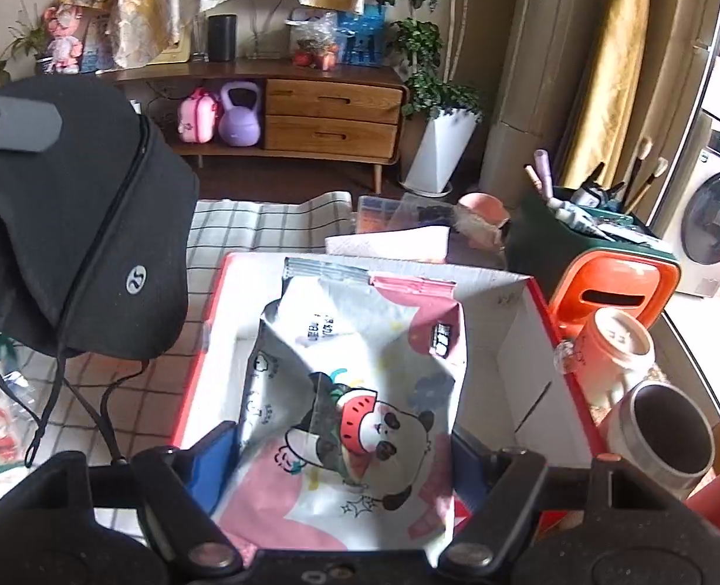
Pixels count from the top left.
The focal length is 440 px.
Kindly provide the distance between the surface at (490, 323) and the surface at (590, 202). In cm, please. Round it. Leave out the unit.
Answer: 20
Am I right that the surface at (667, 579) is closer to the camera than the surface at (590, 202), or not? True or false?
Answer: True.
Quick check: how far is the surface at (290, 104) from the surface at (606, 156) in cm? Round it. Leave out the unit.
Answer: 112
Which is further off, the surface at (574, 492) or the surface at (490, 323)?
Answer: surface at (490, 323)
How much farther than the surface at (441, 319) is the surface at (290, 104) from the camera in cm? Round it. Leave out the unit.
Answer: 129
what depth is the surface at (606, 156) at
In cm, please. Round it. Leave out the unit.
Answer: 128
